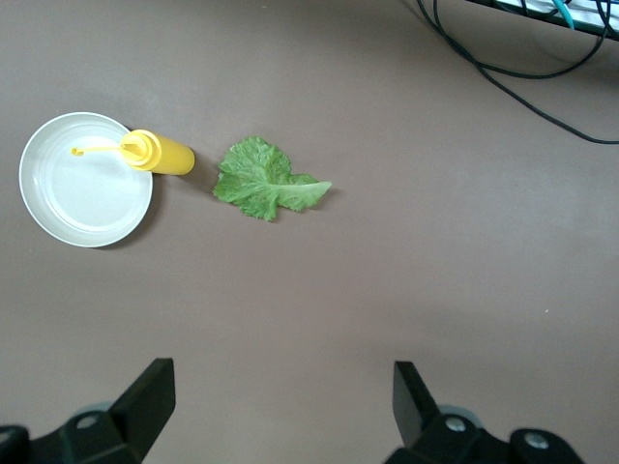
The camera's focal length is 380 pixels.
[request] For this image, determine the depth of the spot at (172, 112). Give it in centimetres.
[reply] 56.6 cm.
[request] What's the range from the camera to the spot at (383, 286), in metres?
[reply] 0.592 m.
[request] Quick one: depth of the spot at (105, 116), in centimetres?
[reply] 56.9 cm.
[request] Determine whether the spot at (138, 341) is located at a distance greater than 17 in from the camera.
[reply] Yes.
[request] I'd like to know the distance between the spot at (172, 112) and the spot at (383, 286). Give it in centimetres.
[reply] 42.1 cm.
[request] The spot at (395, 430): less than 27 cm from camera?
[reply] No.
